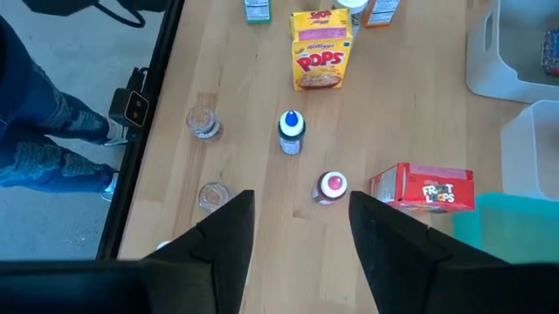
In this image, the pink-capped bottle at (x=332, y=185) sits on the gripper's right.
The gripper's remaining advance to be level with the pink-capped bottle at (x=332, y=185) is 18.0cm.
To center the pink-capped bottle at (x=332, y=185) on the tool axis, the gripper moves 4.8cm right and 8.2cm down.
